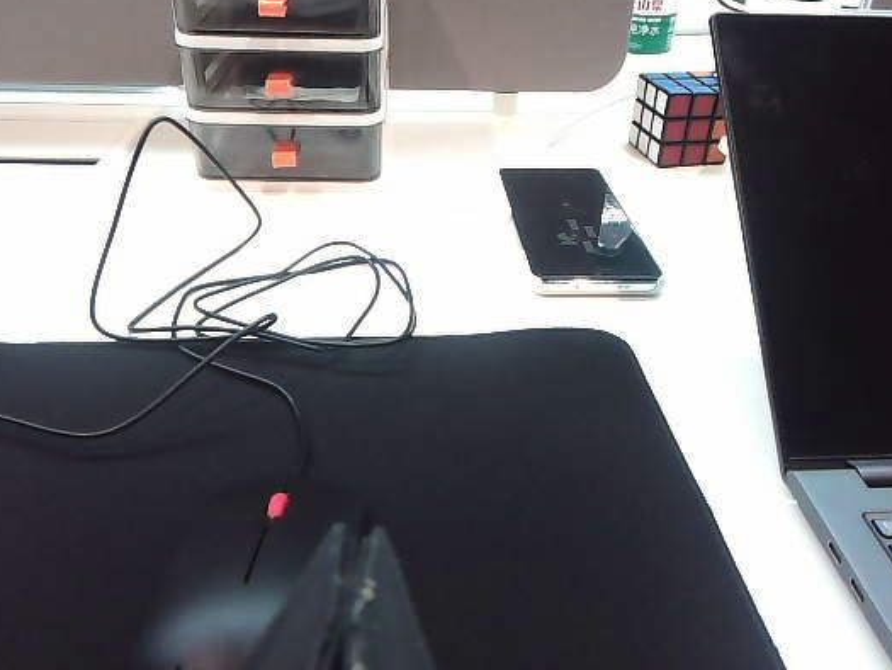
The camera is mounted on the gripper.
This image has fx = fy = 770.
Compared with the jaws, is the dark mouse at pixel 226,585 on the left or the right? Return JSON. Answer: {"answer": "left"}
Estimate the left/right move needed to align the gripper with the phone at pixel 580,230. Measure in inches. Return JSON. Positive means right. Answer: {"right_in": 3.7}
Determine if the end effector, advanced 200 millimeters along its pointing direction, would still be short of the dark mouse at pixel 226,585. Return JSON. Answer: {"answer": false}
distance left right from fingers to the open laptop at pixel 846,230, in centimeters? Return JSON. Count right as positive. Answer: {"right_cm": 17.6}
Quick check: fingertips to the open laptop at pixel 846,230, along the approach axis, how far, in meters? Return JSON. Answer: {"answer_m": 0.222}
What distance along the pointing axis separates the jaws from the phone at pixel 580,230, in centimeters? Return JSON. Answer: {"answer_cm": 35.7}
